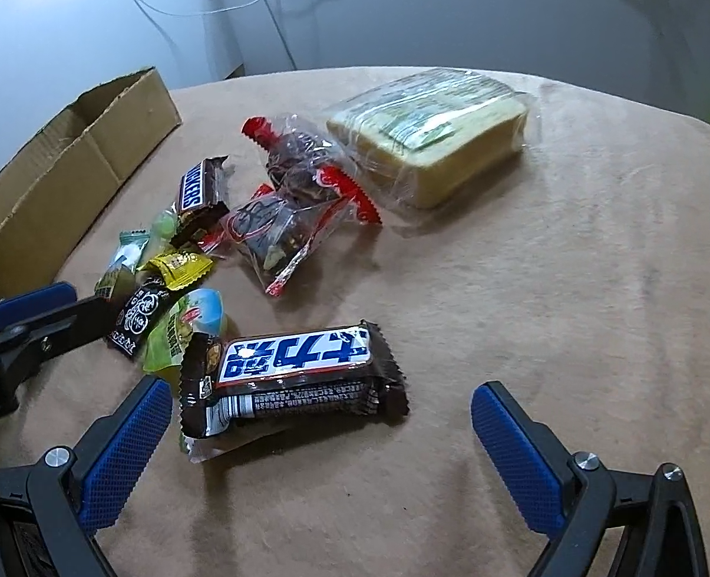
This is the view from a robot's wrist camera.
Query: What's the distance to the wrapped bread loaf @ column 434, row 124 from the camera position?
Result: About 6.8 in
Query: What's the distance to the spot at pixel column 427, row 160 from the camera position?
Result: About 6.4 in
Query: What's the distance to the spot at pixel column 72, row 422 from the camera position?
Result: About 5.3 in
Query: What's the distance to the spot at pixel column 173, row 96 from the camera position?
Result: About 13.3 in
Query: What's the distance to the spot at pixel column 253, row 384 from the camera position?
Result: About 4.5 in
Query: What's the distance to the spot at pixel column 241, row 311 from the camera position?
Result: About 6.4 in
